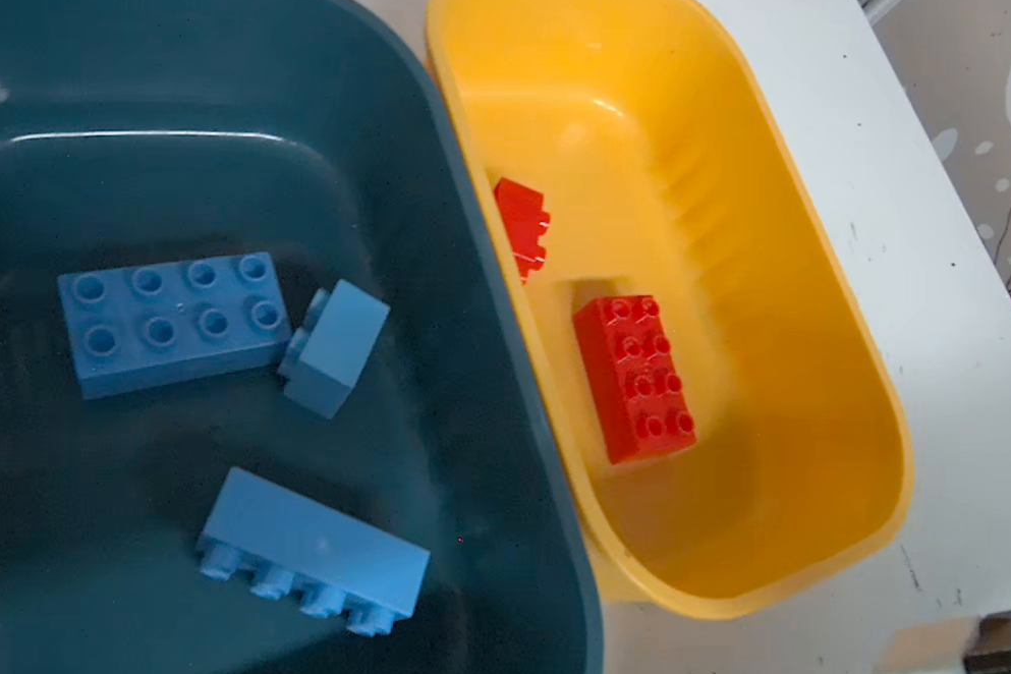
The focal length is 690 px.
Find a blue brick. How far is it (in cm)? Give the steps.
Position in the image: (312, 552)
Endpoints: (209, 516), (414, 606)
Span in pixels = sqrt((414 - 209)^2 + (606 - 516)^2) = 224 px
Physical span ≈ 6.3 cm
Depth = focal length * physical span / span in pixels = 690 * 6.3 / 224 = 19.4 cm
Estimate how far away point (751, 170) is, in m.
0.31
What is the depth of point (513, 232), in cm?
26.7
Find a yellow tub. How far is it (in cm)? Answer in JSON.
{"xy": [597, 80], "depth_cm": 34.4}
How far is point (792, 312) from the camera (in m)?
0.30
